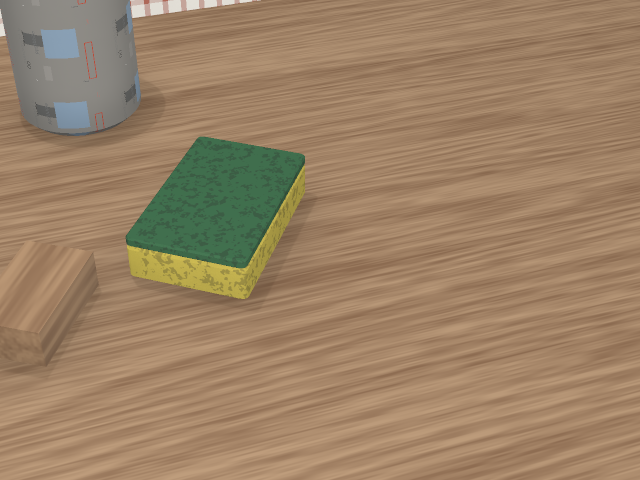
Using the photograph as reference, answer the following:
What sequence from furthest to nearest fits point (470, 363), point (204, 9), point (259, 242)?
point (204, 9)
point (259, 242)
point (470, 363)

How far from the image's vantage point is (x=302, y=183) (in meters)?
0.647

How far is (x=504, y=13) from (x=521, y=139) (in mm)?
196

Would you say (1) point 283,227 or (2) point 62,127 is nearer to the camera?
(1) point 283,227

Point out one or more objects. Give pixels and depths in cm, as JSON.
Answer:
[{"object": "block", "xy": [43, 299], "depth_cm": 54.1}]

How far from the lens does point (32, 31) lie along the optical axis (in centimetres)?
65.7

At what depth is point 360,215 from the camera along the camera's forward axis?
0.642 m

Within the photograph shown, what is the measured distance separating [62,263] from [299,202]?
0.158 metres

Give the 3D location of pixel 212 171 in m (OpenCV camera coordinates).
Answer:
(-0.066, -0.042, 0.627)

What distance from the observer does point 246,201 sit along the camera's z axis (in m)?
0.603

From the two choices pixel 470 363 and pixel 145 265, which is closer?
pixel 470 363

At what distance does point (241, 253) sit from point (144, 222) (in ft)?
0.209

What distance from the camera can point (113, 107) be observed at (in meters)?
0.704

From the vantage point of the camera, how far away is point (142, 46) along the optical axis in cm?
81.4

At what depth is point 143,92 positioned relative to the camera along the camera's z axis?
0.758m

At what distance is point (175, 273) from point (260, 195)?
71 millimetres

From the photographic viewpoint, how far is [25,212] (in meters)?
0.642

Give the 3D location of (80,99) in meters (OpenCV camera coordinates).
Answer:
(-0.161, -0.095, 0.687)
